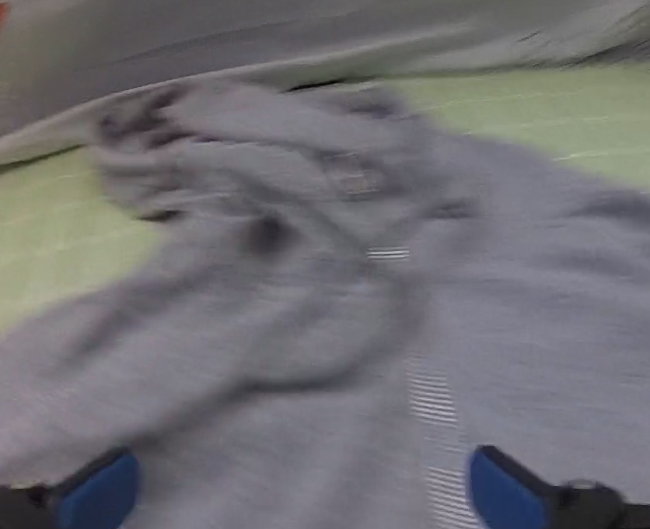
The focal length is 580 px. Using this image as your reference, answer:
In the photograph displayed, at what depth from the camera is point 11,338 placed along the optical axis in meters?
0.271

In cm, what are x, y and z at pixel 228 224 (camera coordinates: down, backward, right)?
(-1.8, -26.2, -4.3)

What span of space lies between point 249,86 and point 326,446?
0.275 m

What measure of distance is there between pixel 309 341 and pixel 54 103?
315mm

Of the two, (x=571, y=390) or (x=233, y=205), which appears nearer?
(x=571, y=390)

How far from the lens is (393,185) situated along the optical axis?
11.61 inches

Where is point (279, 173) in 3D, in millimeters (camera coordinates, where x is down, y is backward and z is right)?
(-45, -286, -22)

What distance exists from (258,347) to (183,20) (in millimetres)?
279

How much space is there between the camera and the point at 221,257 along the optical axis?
10.05 inches

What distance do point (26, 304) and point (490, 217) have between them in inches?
9.79

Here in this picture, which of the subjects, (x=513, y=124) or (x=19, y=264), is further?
(x=513, y=124)

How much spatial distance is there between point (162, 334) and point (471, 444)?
0.131m

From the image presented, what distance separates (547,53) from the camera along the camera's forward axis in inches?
17.34

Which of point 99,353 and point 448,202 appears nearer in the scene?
point 99,353

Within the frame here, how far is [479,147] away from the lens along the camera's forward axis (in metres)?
0.325

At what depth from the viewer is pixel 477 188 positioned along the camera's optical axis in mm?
282

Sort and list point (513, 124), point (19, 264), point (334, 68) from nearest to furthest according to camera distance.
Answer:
point (19, 264)
point (513, 124)
point (334, 68)

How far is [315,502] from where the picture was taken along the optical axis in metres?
0.181

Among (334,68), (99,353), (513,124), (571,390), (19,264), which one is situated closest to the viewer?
(571,390)

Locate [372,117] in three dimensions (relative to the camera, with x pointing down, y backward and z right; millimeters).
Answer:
(-92, -353, 30)

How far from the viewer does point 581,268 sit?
237 millimetres

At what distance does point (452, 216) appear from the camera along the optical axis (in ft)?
0.895

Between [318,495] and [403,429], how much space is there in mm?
38
